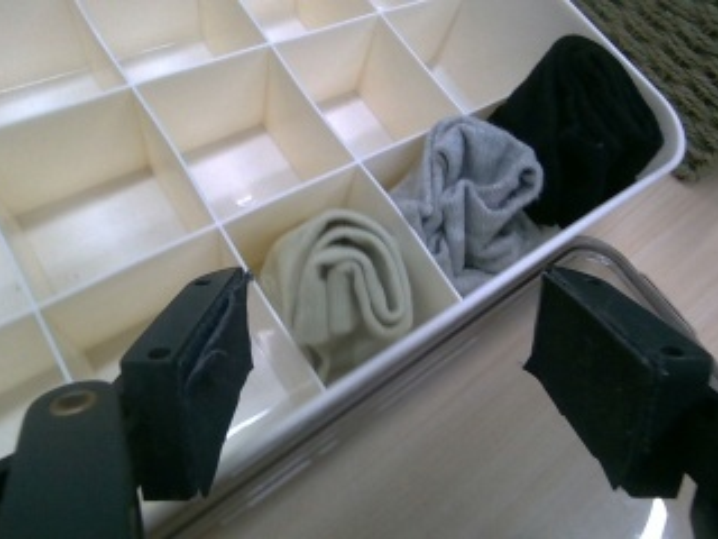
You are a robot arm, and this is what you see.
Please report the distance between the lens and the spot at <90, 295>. Around 14.4 cm.
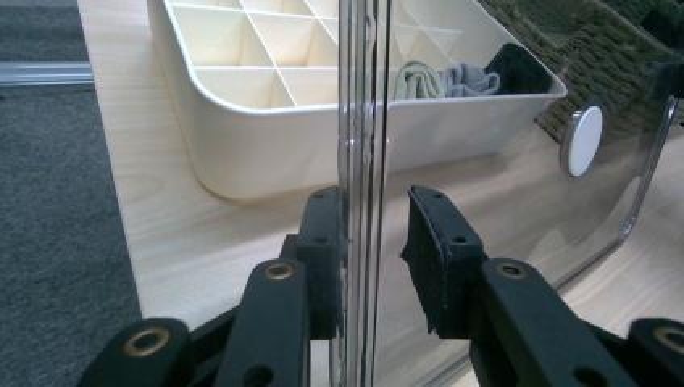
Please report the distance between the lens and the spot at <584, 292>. Around 26.0 cm.
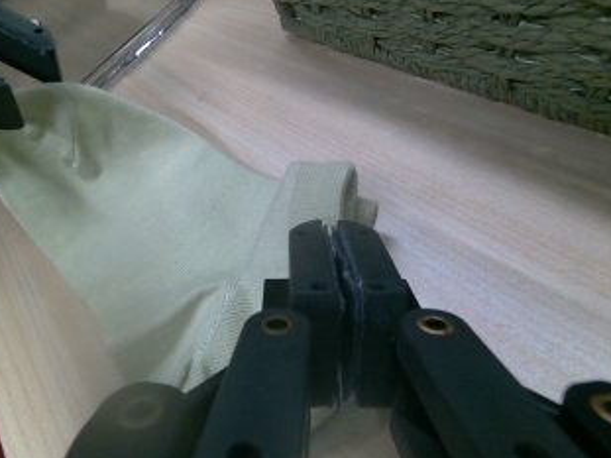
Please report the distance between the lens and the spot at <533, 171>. Around 12.8 cm.
